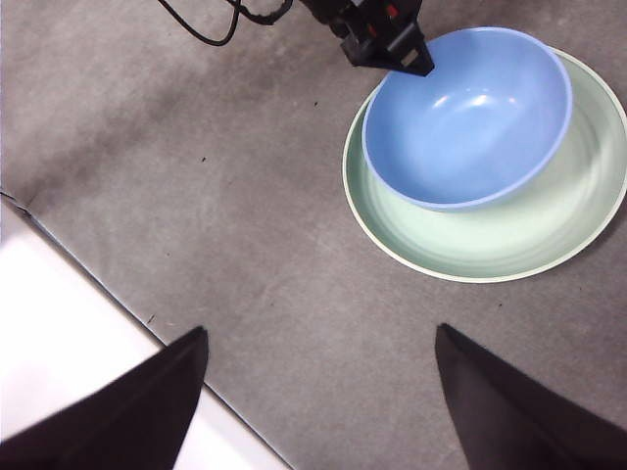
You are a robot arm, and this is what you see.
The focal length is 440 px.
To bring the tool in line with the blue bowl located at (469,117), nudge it right.
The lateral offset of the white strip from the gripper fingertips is 235 mm to the left.
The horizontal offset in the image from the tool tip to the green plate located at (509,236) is 137 mm to the right.
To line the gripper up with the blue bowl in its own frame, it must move 30 mm up.
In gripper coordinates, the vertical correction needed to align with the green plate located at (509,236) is 47 mm down.
